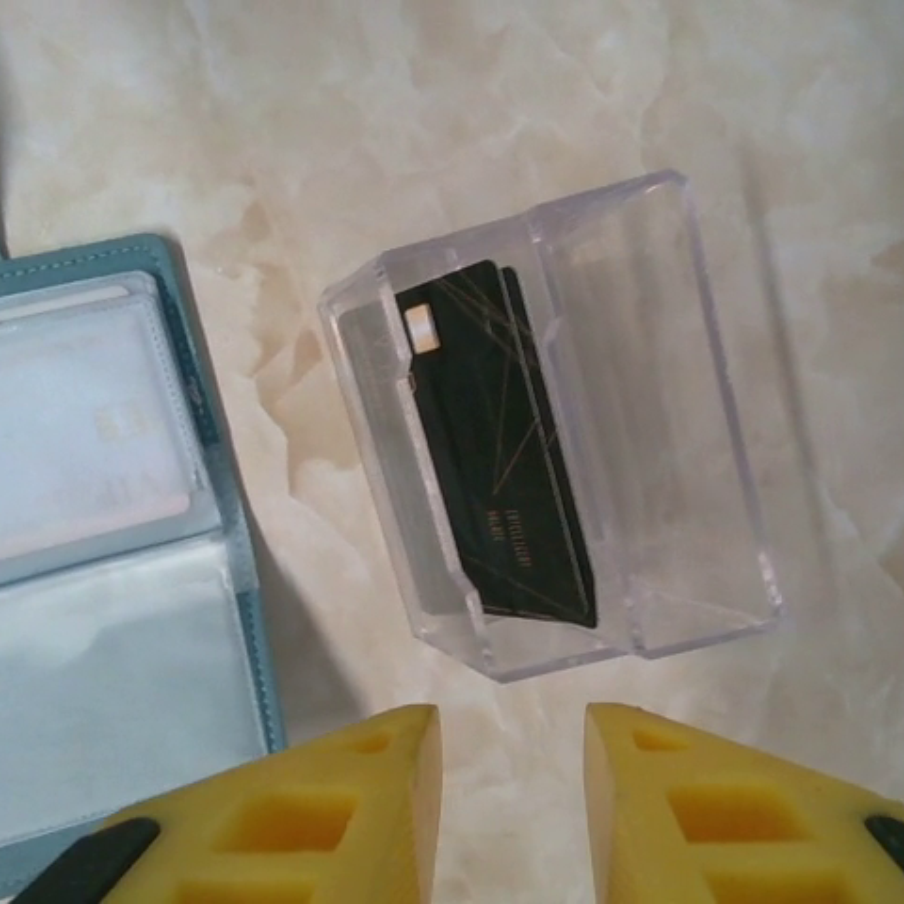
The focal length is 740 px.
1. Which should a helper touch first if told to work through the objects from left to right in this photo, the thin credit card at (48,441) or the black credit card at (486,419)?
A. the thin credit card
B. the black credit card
A. the thin credit card
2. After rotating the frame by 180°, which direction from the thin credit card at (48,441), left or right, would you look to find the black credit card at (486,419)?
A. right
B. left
B. left
